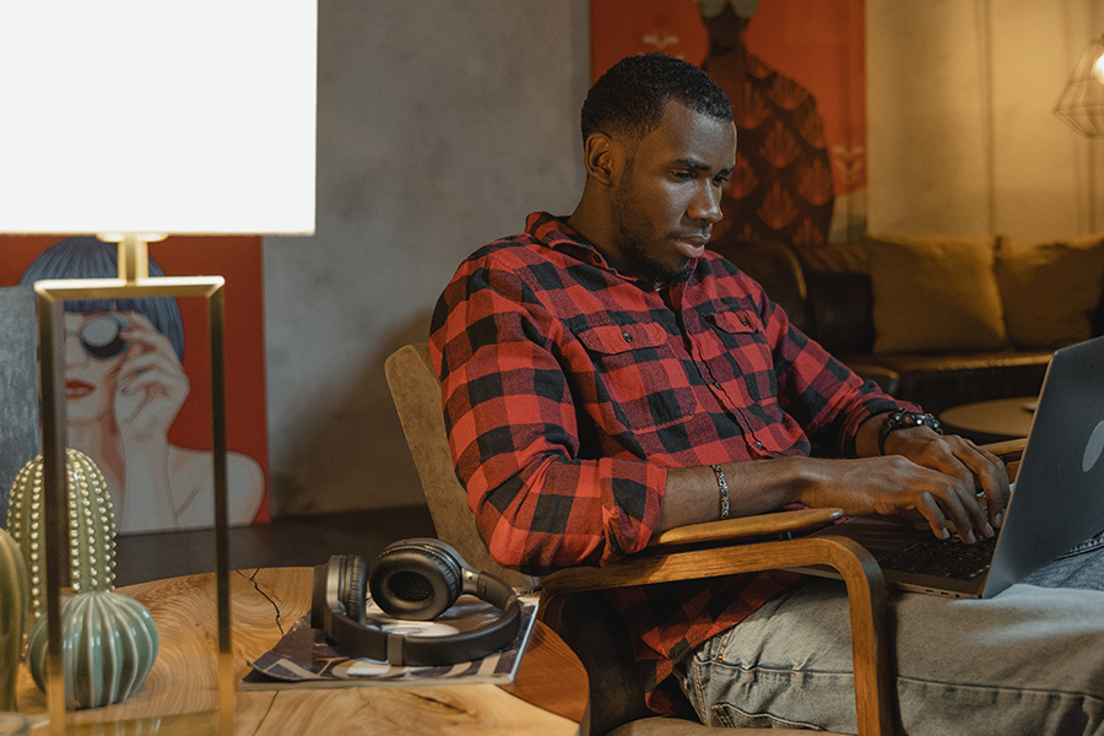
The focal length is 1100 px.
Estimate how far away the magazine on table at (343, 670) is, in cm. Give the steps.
Edge pixels: (250, 662), (525, 653)
Actual size across the line of sight: about 25.2 cm
Apparent size = sqrt((525 - 250)^2 + (662 - 653)^2) = 275 px
Distance from the camera = focal length * actual size / apparent size = 1100 * 25.2 / 275 = 100.8 cm
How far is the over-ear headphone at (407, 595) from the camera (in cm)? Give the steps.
Edge pixels: (312, 601), (519, 601)
Actual size across the line of sight: about 20.1 cm
Apparent size = 519 - 312 = 207 px
Distance from the camera = focal length * actual size / apparent size = 1100 * 20.1 / 207 = 106.8 cm
